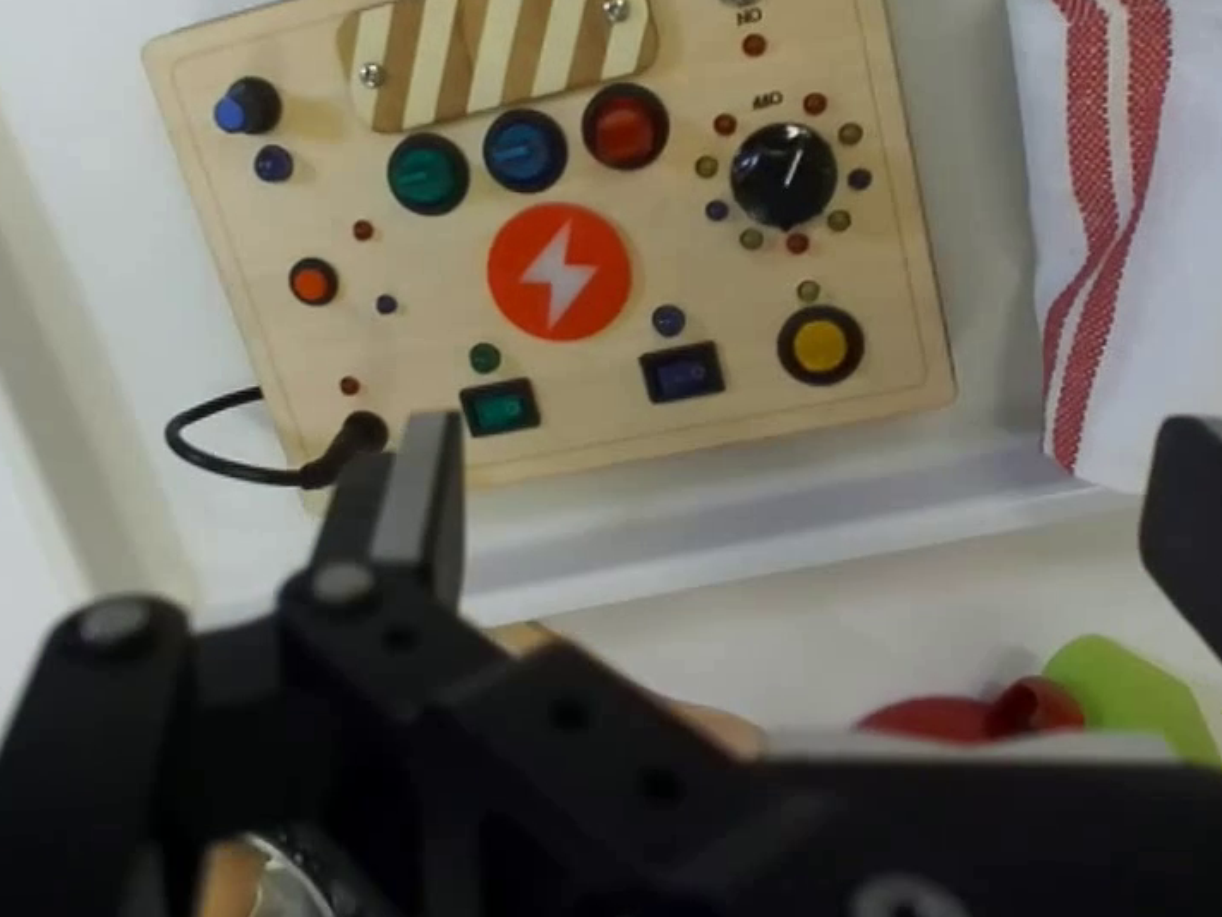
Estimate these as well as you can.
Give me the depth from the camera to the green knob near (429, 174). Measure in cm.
I'd estimate 33.4cm.
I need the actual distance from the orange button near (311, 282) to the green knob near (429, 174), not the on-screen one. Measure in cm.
Best guess: 4.9cm.
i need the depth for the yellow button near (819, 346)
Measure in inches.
The camera is 13.3in from the yellow button near (819, 346).
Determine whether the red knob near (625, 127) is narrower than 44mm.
Yep
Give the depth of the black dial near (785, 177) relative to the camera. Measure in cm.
That's 31.3cm.
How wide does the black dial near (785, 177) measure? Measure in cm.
Maybe 2.6cm.
